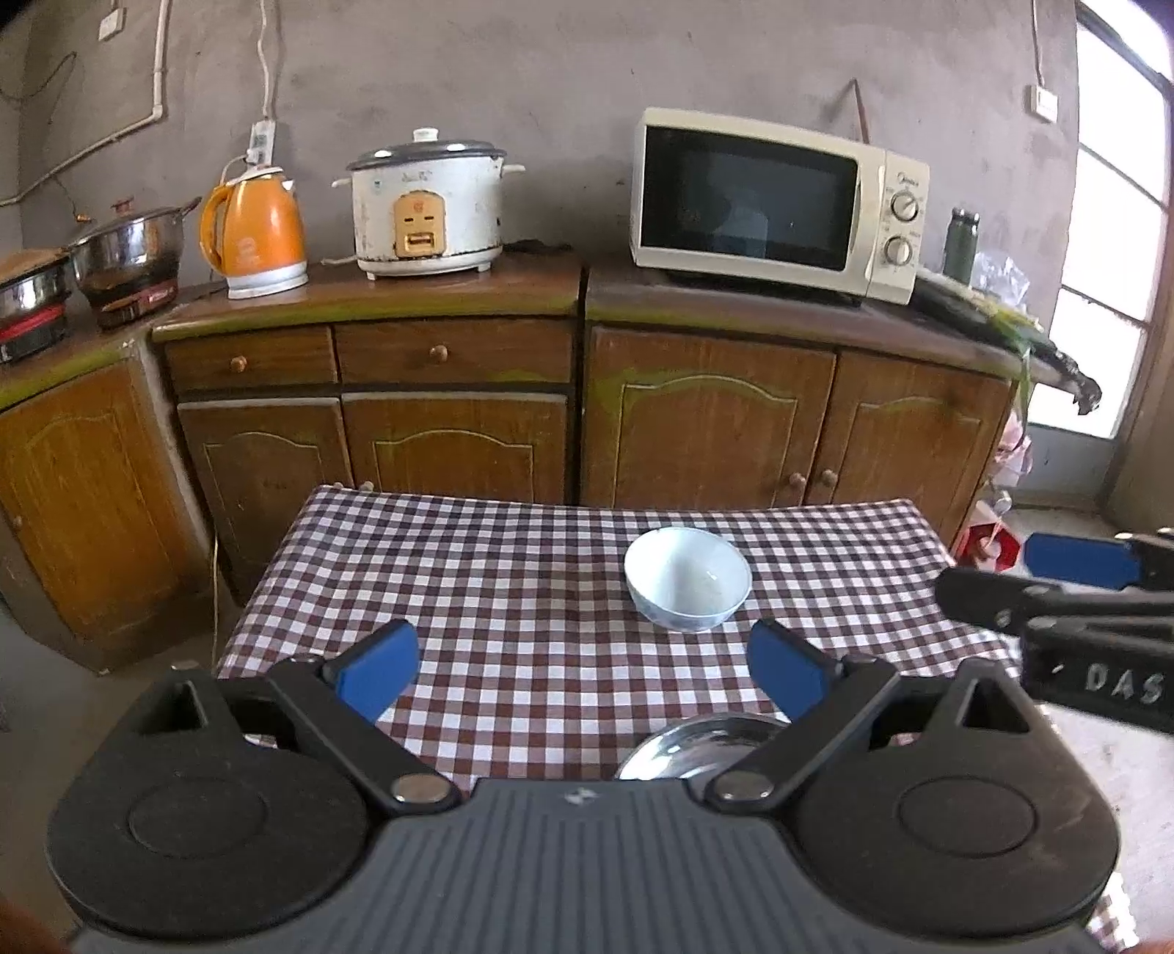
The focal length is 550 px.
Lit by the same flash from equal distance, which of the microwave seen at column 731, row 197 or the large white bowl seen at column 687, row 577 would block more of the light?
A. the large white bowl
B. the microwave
B
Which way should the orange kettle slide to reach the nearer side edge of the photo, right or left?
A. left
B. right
A
